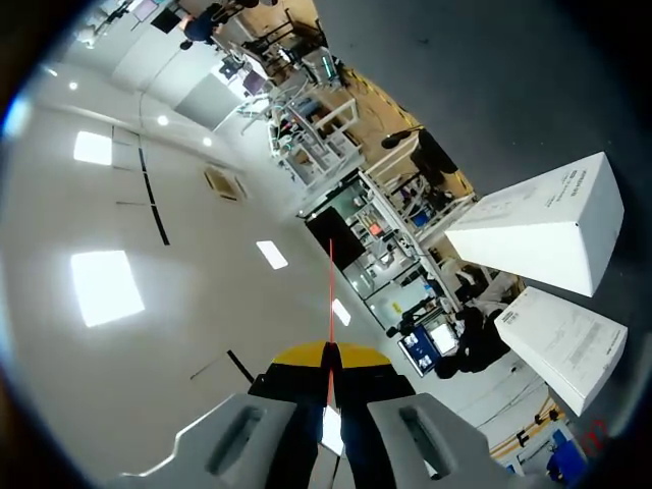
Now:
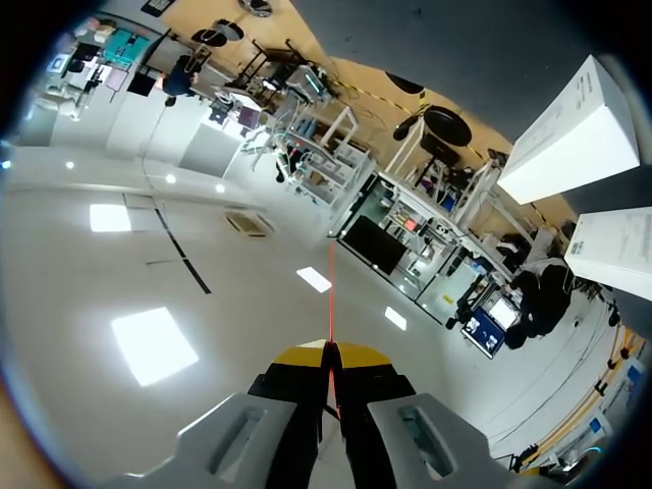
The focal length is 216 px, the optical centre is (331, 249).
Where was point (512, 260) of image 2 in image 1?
[467, 290]
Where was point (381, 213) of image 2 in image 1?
[352, 209]
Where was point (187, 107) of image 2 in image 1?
[202, 54]
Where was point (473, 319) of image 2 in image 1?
[412, 335]
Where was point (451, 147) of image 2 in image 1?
[438, 169]
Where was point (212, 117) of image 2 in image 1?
[222, 70]
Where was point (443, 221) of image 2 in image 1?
[407, 236]
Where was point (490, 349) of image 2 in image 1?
[422, 368]
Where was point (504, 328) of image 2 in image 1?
[441, 352]
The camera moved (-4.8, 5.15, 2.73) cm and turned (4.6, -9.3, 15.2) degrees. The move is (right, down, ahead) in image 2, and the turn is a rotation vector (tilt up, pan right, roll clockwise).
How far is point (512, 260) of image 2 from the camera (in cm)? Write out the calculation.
In image 1: (467, 290)
Lens distortion: too large to triangulate
Depth ≈ 219.8 cm
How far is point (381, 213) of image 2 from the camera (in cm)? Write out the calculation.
In image 1: (352, 209)
Lens distortion: small
With the camera's turn undone = (352, 209) rotated by (-4.6, 9.3, -15.2) degrees = (378, 217)
Disparity in y = 217 − 213 = 4 px, too small to triangulate
Depth ≈ 557.4 cm
